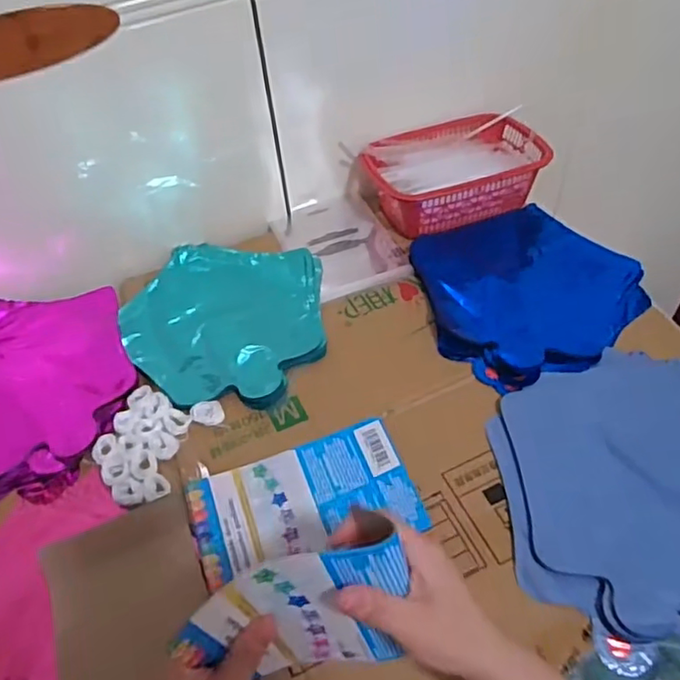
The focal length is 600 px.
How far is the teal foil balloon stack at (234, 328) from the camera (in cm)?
65.1
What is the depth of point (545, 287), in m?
0.66
